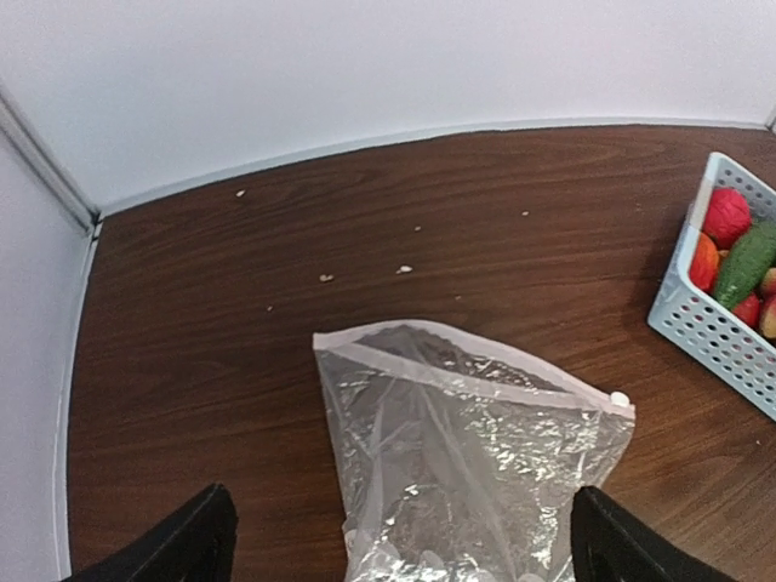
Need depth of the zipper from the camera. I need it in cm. 28.8 centimeters or so.
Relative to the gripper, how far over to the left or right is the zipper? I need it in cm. 5.1 centimeters to the right, approximately.
